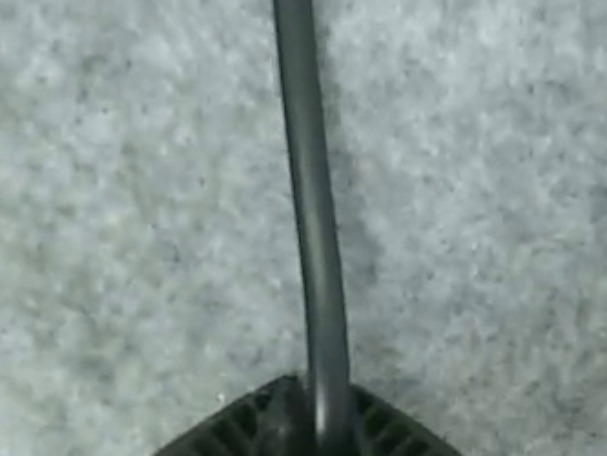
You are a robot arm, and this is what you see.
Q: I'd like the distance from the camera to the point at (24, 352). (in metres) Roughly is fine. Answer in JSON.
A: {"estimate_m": 0.12}
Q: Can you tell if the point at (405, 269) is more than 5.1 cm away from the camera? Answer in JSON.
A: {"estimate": true}
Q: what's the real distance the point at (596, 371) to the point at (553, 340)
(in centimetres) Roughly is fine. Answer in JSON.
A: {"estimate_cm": 1}
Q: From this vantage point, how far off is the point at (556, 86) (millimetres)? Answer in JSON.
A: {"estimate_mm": 128}
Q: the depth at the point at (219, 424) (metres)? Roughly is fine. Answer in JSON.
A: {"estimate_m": 0.11}
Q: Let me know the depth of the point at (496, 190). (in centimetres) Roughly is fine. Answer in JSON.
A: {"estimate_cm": 13}
